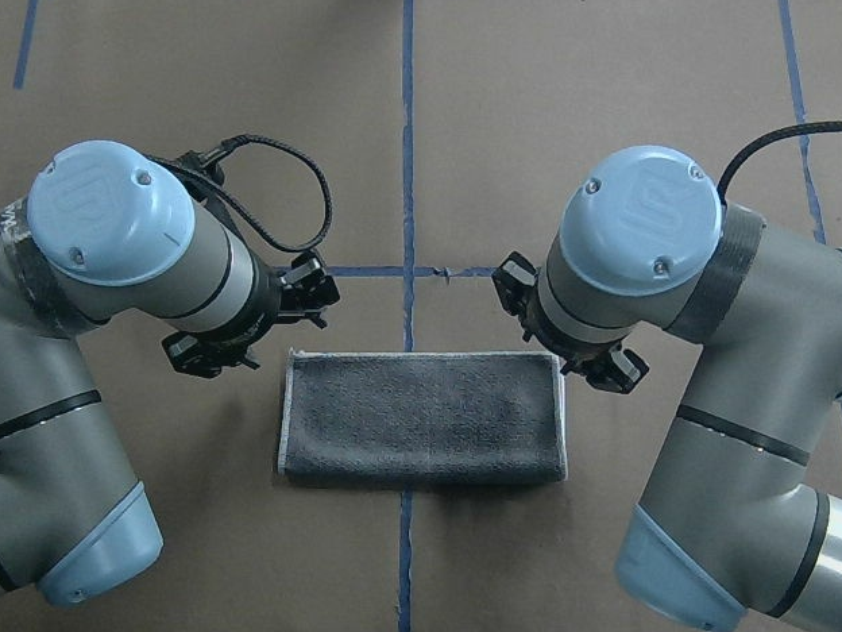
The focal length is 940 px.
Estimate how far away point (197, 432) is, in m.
0.84
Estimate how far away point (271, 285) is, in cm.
67.3
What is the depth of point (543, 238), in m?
0.91
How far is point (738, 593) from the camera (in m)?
0.51
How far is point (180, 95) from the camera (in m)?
0.97
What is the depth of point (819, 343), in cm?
49.2
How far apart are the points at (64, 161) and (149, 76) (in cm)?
52.3
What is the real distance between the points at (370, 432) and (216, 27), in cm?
48.1
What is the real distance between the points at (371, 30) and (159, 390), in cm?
44.4
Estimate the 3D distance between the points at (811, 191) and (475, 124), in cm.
34.0
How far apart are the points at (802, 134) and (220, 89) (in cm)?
59.4
